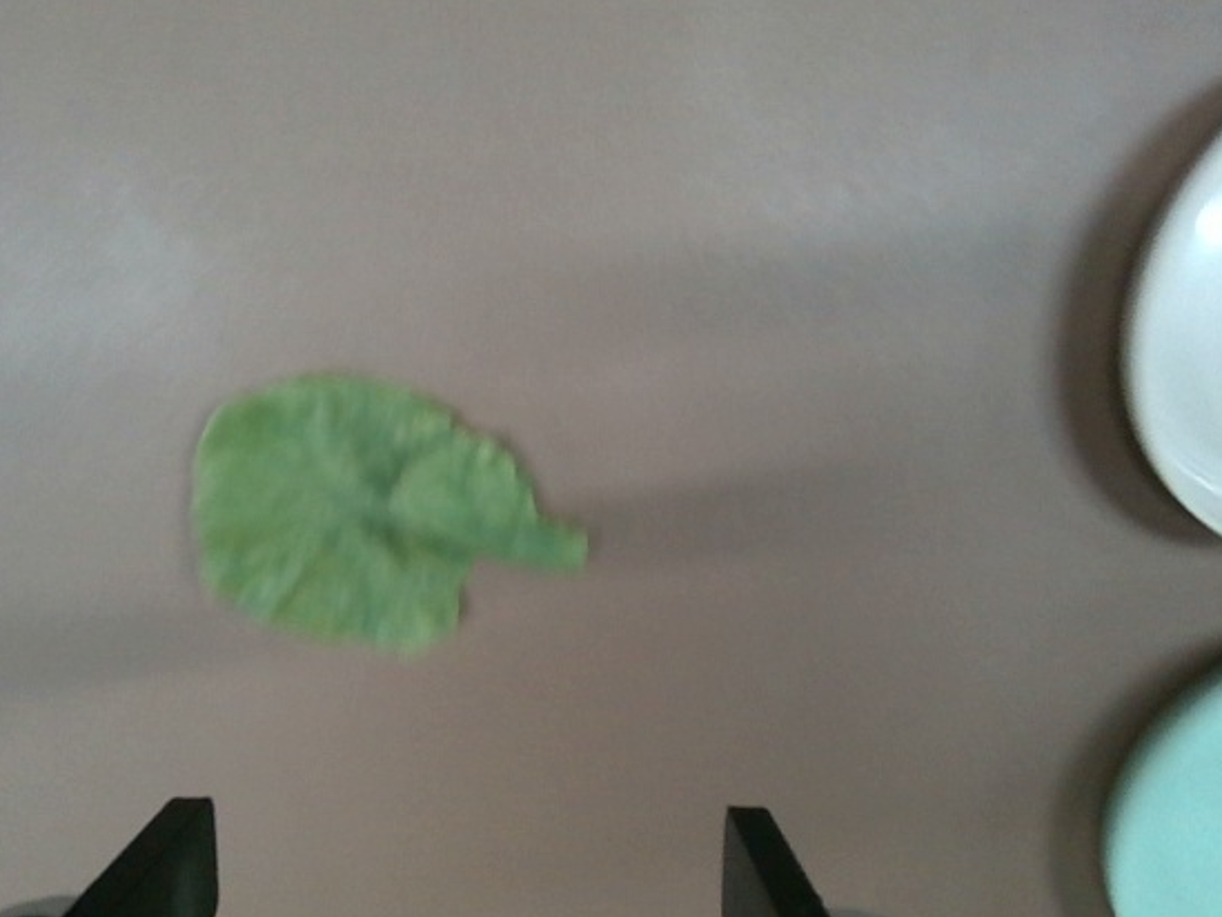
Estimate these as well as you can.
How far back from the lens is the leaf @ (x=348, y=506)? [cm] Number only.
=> 32.8
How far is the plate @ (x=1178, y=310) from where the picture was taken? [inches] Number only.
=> 13.1
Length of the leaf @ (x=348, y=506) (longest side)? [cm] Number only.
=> 15.1
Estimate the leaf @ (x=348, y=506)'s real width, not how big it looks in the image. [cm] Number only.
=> 10.0
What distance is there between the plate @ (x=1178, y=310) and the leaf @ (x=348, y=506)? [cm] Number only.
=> 33.1
